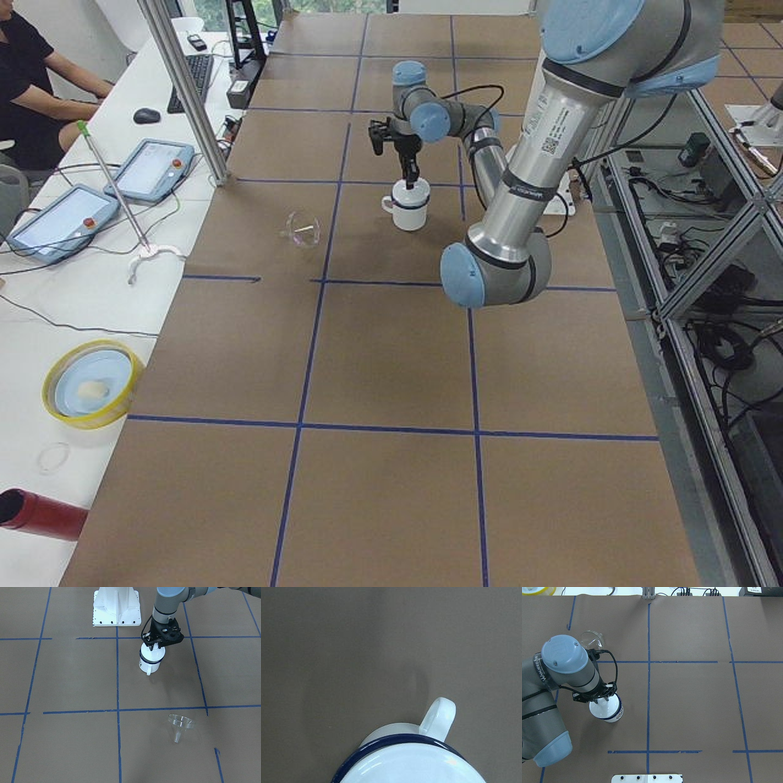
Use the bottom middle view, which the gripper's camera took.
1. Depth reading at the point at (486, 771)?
11.7 inches.
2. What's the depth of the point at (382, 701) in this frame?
11.7 inches.
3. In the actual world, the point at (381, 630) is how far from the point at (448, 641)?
2.7 inches.
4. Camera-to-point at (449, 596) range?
11.6 inches.
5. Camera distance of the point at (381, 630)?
11.7 inches.
